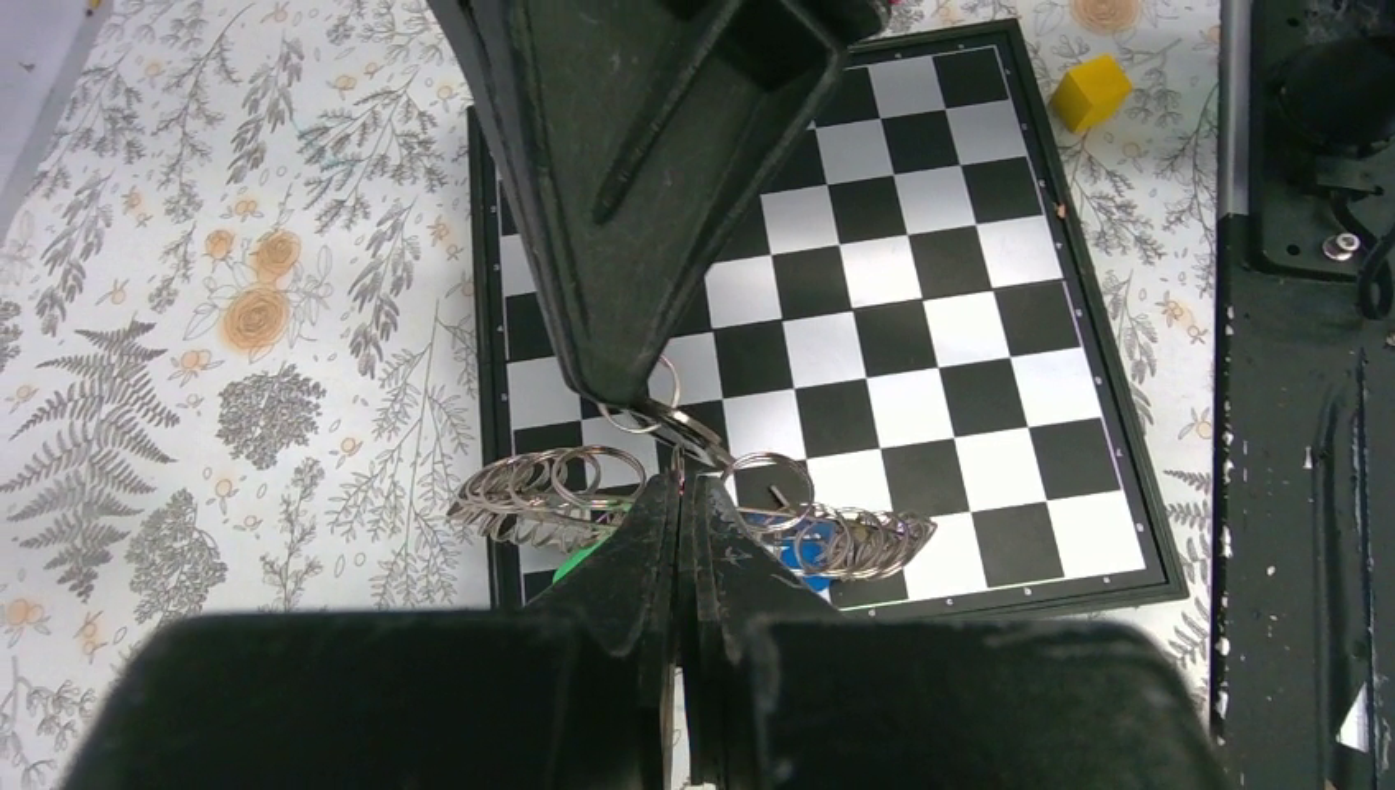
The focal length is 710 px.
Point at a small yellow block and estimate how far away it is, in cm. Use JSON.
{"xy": [1091, 91], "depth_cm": 37.4}
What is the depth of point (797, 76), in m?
0.13
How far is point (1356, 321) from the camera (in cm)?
35.4
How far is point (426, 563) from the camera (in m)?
0.36
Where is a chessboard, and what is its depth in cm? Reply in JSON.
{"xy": [889, 353], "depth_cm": 35.0}
